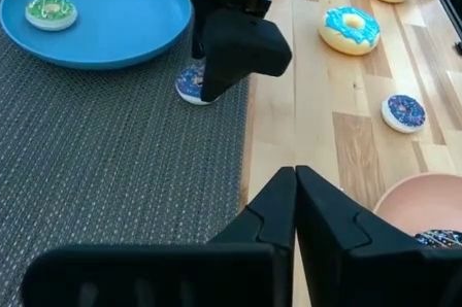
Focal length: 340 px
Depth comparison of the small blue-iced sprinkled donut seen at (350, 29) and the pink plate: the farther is the small blue-iced sprinkled donut.
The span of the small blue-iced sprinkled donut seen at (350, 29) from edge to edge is 8 centimeters.
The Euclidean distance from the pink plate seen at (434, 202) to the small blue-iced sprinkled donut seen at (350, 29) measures 24 centimeters.
